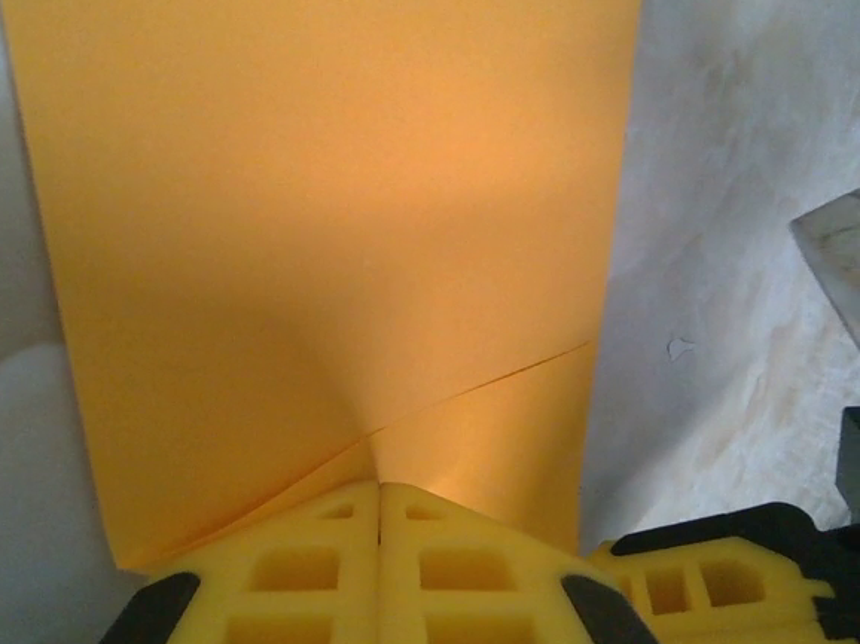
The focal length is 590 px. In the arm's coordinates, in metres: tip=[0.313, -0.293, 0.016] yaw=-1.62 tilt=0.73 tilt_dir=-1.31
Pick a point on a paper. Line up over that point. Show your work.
Paper: pixel (325, 205)
Spot straight below the gripper: (375, 510)
Offset right in the image ≈ -0.009 m
Offset up in the image ≈ 0.049 m
Image right, in the arm's axes = (cos(yaw), sin(yaw)) = (cos(-1.62), sin(-1.62)) = (-0.049, -0.999)
Image up, in the arm's axes = (-sin(yaw), cos(yaw)) = (0.999, -0.049)
Move = offset right * image right + offset up * image up = -0.009 * (-0.049, -0.999) + 0.049 * (0.999, -0.049) = (0.049, 0.007) m
New position = tip + move = (0.313, -0.293) + (0.049, 0.007) = (0.362, -0.286) m
Distance to move = sqrt(0.049^2 + 0.007^2) = 0.049 m
Lined up before the move (within 0.02 m)? 0.049 >= 0.02, so no
